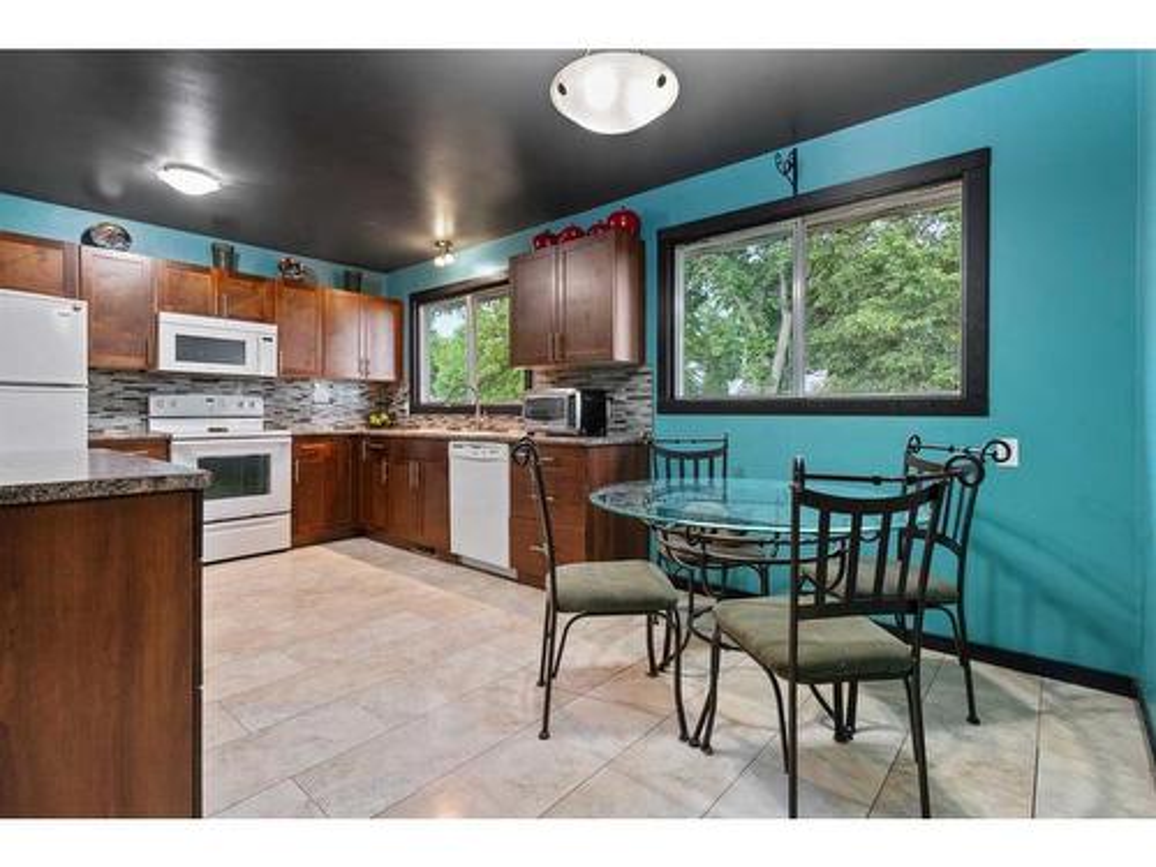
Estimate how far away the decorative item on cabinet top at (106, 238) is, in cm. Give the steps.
Edges: (80, 235), (132, 242)
Physical span ≈ 34.3 cm
Span in pixels = √((132 − 80)² + (242 − 235)²) = 52 px
Focal length ≈ 580 px
Distance from the camera = focal length × physical span ÷ span in pixels = 580 × 34.3 ÷ 52 = 382.6 cm
